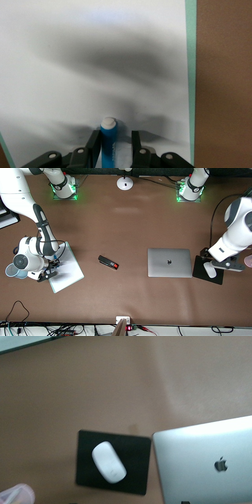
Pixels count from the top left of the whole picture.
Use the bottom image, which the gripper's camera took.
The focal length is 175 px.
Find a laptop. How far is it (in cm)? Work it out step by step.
Pixel: (221, 464)
Edge pixels: (216, 421), (230, 503)
Size in the image = sqrt((230 - 216)^2 + (503 - 421)^2) = 83 px
Physical size ≈ 21.0 cm
Depth = focal length * physical size / size in the image = 175 * 21.0 / 83 = 44.3 cm
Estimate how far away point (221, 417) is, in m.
0.429
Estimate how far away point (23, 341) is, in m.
0.482
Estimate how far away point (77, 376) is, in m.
0.474
